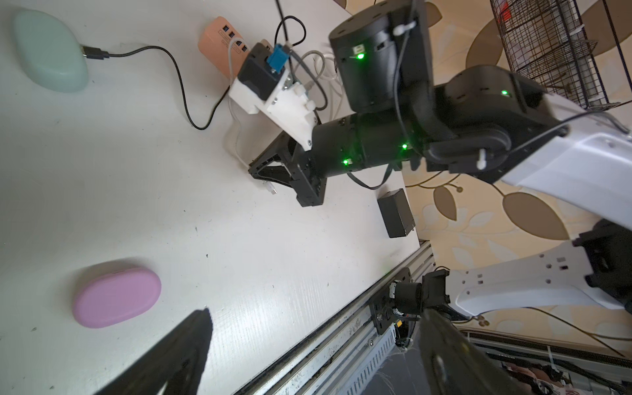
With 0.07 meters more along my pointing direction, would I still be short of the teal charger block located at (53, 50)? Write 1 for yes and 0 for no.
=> 1
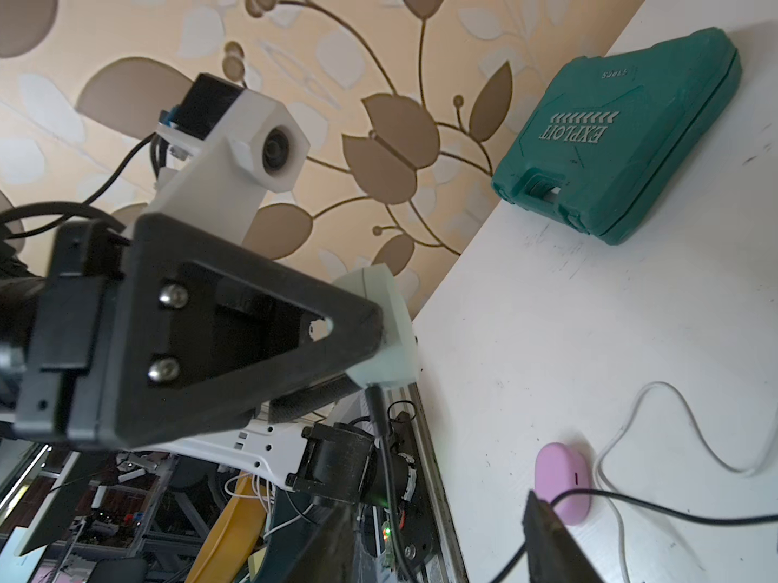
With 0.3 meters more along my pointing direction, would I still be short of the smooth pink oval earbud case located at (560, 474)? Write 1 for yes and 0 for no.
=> 0
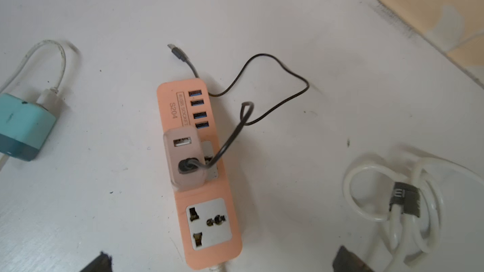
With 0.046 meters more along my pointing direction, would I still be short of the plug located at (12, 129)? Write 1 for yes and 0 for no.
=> 1
